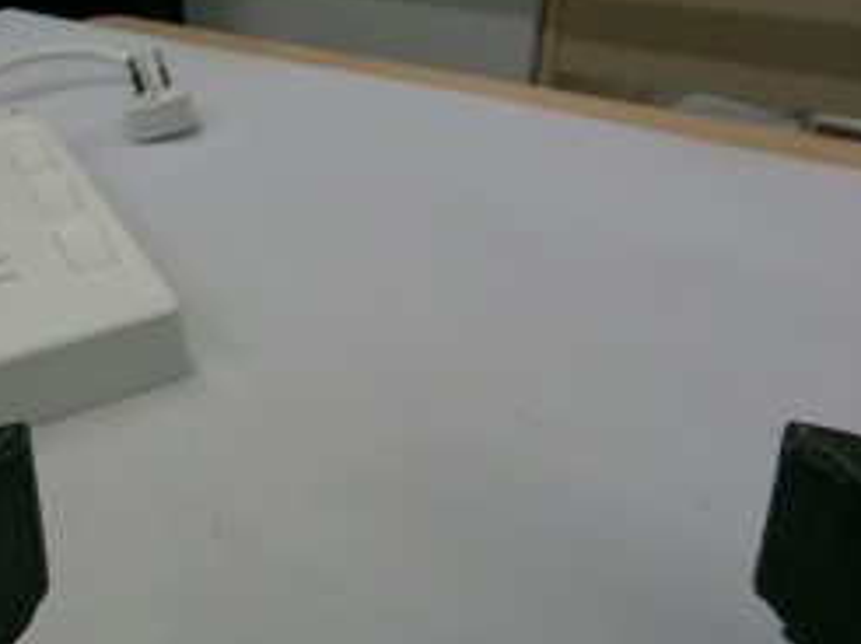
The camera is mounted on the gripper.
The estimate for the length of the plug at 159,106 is 0.043 m.
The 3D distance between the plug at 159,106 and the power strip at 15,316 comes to 0.197 m.
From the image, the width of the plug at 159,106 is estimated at 0.030 m.
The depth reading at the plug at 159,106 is 0.368 m.
